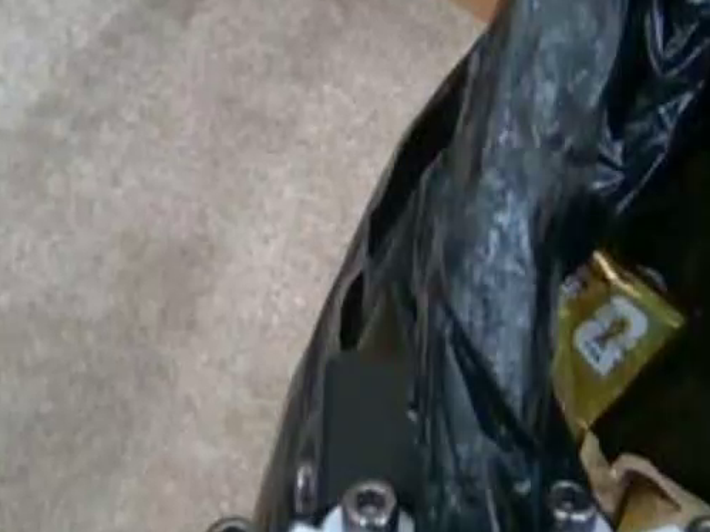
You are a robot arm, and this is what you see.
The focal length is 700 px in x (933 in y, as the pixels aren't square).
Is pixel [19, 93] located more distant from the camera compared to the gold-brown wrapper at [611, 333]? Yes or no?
Yes
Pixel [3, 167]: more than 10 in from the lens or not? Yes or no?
Yes
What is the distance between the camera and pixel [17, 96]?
Roughly 0.555 m
